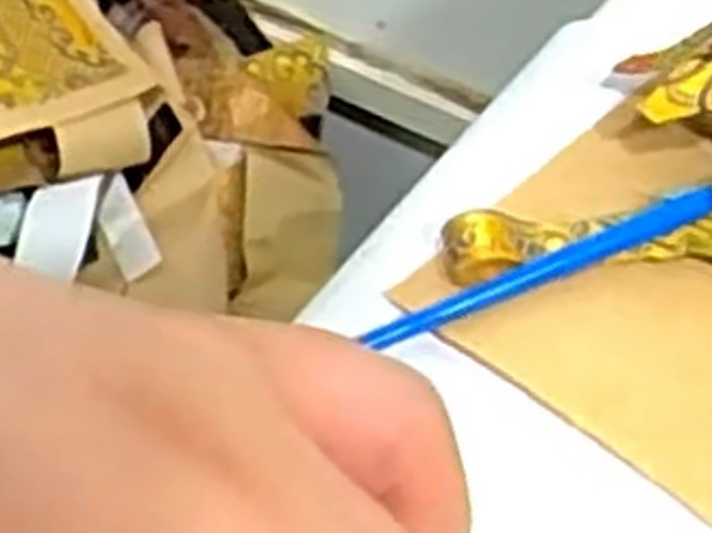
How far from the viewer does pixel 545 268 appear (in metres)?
0.24

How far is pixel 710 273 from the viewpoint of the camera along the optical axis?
0.826 feet

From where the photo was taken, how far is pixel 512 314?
0.24 metres

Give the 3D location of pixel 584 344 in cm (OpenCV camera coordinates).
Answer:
(3.7, 1.2, 24.1)

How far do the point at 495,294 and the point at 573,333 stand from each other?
0.01 meters

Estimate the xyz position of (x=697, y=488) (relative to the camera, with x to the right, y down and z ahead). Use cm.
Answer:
(5.0, 3.3, 22.2)

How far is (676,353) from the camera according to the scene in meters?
0.24

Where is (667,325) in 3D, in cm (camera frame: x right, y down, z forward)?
(5.1, 1.0, 24.5)

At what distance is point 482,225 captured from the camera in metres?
0.25

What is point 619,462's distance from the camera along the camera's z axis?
224mm

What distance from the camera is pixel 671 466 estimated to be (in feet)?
0.74

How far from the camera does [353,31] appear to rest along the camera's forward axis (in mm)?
760

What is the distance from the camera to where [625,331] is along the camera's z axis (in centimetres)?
24.4
